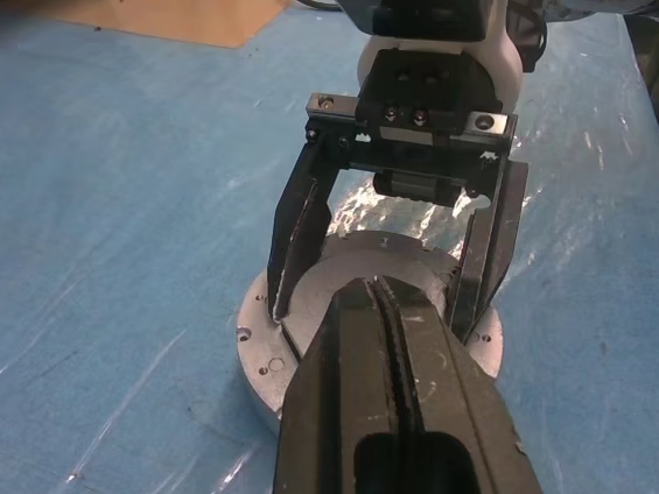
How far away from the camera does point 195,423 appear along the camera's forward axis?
0.580ft

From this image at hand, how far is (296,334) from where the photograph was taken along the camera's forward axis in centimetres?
15.9

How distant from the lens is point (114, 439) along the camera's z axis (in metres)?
0.17

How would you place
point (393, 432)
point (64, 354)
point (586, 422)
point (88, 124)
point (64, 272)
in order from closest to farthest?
point (393, 432) < point (586, 422) < point (64, 354) < point (64, 272) < point (88, 124)

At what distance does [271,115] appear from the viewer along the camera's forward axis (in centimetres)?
33.5

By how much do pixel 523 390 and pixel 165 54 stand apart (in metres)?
0.39

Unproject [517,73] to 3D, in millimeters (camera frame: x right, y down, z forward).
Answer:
(66, -61, 162)

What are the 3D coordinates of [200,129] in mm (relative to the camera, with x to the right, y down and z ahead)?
(-90, -82, 321)

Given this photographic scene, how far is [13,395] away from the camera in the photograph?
18.5cm

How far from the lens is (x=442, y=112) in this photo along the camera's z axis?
0.15 m

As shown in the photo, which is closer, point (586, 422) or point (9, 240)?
point (586, 422)

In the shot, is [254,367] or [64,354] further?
[64,354]

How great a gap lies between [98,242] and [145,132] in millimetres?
108

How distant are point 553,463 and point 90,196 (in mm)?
270

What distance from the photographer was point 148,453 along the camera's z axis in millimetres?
169

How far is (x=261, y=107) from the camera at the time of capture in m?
0.34

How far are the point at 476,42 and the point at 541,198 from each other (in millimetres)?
149

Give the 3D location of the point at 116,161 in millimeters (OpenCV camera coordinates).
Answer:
(-138, -56, 295)

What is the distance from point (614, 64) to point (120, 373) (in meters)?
0.45

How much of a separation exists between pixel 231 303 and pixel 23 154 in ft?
0.66

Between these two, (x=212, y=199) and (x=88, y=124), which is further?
(x=88, y=124)

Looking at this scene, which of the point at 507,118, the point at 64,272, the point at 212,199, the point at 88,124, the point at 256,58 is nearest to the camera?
the point at 507,118

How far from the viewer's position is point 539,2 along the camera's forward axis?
167mm
